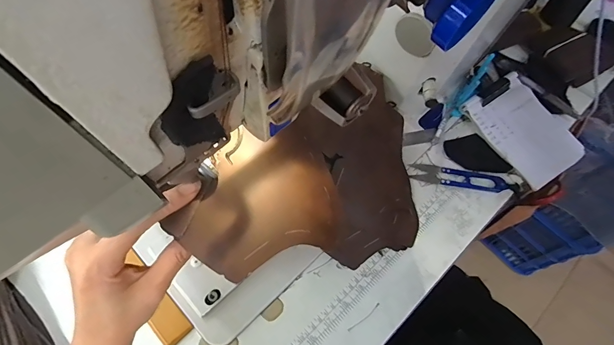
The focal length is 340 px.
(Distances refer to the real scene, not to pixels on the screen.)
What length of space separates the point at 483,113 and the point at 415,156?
0.110 meters

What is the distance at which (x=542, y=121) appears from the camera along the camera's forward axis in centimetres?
46.7

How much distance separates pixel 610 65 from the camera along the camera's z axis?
0.512 meters

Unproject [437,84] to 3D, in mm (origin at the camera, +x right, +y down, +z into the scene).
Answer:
(155, -105, 406)

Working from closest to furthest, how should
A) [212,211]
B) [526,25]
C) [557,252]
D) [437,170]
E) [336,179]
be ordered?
[212,211] → [336,179] → [437,170] → [526,25] → [557,252]

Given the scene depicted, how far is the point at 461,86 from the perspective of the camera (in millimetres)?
490

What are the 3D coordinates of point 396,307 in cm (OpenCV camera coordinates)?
(9.9, 14.9, 37.7)

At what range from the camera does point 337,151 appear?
393mm

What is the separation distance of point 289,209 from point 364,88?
0.135 m

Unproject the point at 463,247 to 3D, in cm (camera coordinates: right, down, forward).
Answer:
(18.3, 8.7, 40.0)

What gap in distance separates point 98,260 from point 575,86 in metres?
0.608

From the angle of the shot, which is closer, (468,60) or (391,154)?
(391,154)

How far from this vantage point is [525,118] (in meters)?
0.466

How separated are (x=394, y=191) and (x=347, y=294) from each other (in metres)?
0.132

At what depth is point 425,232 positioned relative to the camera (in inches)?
16.32

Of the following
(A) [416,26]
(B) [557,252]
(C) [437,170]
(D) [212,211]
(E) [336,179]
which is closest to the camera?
(D) [212,211]

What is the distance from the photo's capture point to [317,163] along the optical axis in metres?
0.261

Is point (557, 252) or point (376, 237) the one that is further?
point (557, 252)

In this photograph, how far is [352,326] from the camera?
14.55 inches

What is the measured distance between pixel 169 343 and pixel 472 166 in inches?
16.45

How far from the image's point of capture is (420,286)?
0.385 m

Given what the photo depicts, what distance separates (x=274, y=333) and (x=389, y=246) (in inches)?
6.37

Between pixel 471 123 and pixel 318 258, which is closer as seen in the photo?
pixel 318 258
